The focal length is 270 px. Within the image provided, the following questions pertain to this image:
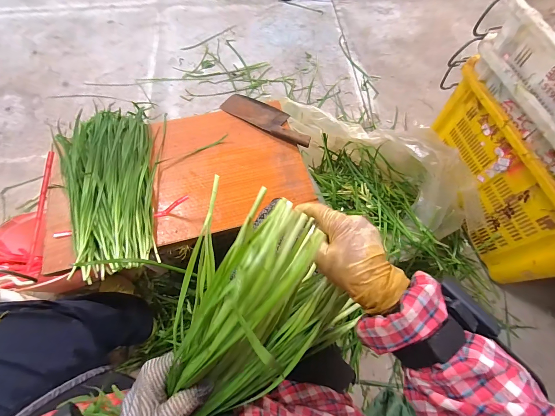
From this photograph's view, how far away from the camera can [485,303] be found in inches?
35.66

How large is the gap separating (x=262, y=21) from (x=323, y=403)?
177.3cm

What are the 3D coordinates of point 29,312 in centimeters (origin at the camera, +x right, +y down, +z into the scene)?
(-39.1, 16.5, 42.9)

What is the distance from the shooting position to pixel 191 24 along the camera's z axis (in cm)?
145.7

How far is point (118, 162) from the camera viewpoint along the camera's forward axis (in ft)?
2.131

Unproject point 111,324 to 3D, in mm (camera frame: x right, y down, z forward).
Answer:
(-365, 256, 599)

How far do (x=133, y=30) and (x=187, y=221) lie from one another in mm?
1337

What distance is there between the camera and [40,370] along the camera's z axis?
37.5 centimetres

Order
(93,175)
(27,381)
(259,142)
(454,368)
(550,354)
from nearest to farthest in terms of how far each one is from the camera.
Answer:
1. (454,368)
2. (27,381)
3. (93,175)
4. (259,142)
5. (550,354)

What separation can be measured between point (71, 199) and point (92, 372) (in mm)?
367

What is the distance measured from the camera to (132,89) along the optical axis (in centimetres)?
122.0

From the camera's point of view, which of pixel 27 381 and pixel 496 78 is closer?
pixel 27 381

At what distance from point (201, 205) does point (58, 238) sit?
312 mm

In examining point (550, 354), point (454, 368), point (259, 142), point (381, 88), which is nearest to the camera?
point (454, 368)

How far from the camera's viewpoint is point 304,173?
69.1cm

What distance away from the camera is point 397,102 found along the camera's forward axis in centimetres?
128.5

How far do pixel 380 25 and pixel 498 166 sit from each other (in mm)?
1212

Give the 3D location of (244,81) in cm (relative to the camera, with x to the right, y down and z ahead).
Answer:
(-15.4, -60.1, 128.9)

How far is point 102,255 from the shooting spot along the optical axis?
564 millimetres

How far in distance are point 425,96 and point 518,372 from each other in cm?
135.0

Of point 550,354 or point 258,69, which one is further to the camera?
point 258,69

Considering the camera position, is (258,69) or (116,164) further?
(258,69)

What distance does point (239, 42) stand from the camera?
144.5 cm
